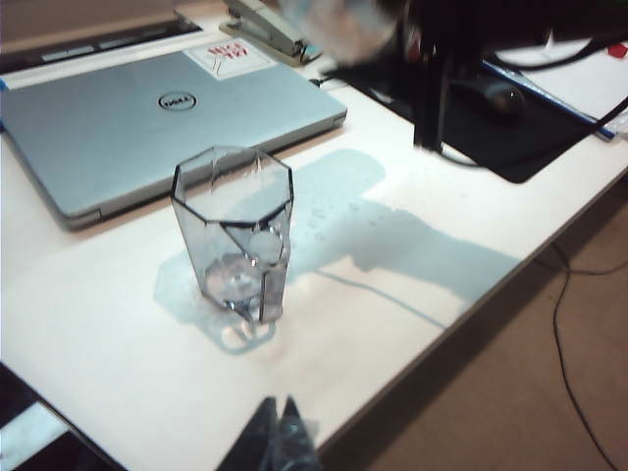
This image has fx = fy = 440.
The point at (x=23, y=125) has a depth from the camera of 44 cm.
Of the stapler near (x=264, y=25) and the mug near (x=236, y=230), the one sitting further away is the stapler.
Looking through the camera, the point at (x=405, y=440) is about 102 cm away.
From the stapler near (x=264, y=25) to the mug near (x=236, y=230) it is 47 cm.
